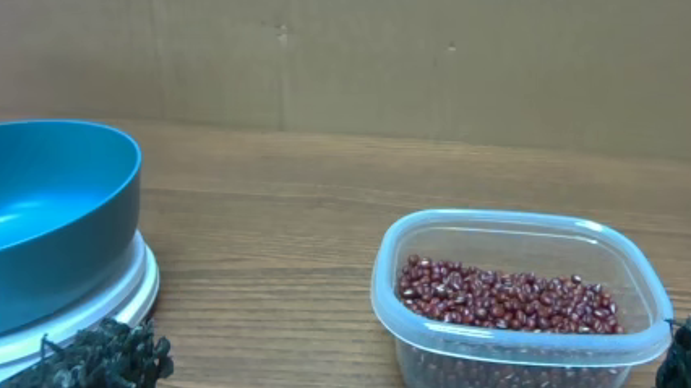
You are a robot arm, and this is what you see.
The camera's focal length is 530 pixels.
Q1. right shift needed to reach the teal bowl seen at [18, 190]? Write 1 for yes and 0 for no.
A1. 0

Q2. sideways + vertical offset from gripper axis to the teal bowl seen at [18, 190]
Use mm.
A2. 277 mm left / 99 mm down.

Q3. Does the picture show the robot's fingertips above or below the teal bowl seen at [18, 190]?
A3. Below.

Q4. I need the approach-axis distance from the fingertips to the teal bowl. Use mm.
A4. 250 mm forward.

